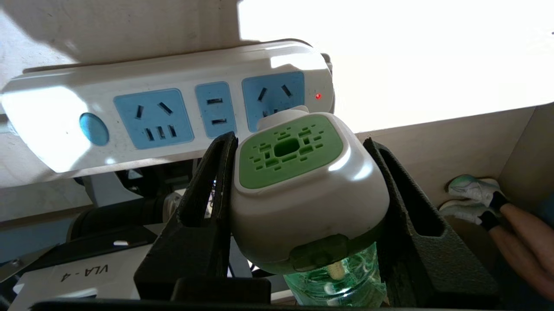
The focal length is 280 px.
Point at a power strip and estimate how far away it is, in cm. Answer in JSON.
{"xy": [98, 115], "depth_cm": 15.1}
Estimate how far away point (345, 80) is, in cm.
18.7
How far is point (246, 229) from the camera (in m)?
0.08
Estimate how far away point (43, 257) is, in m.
0.41
